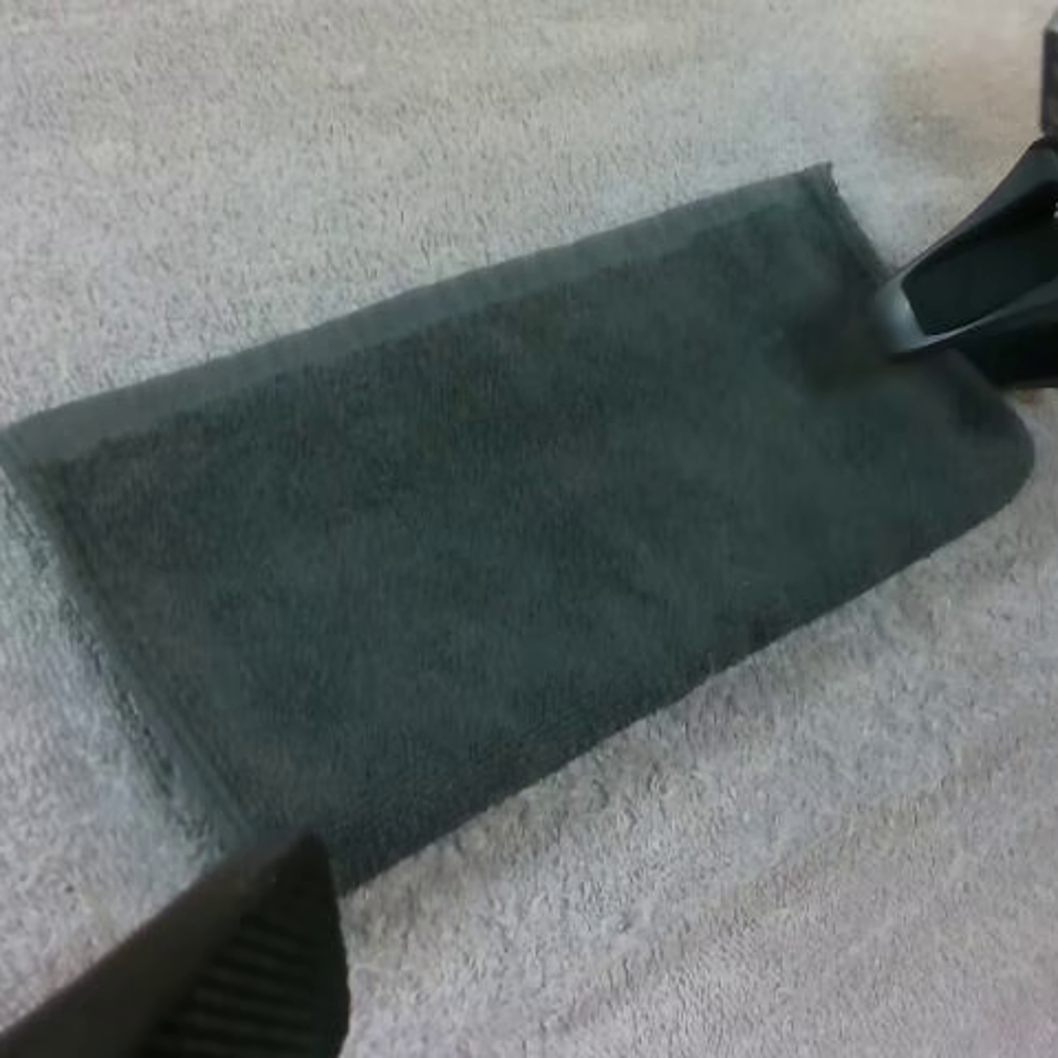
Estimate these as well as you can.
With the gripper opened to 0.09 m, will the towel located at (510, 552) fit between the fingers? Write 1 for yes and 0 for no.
0
